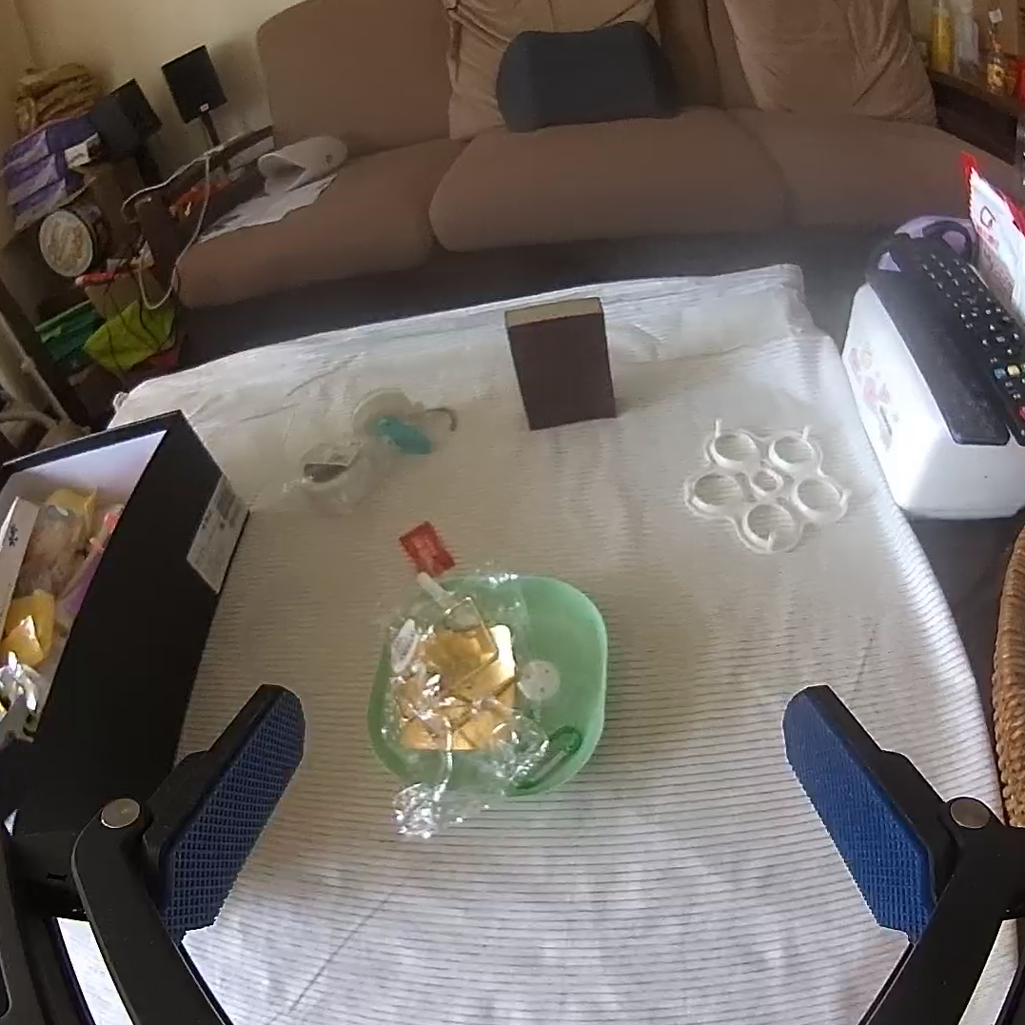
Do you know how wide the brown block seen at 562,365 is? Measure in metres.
0.071m.

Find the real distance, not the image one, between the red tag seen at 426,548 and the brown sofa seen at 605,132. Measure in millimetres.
1035mm.

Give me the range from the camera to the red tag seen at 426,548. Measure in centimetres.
41.0cm.

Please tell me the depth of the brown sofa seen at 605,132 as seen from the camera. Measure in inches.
40.1in.

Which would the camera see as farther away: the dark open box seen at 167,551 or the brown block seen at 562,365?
The brown block.

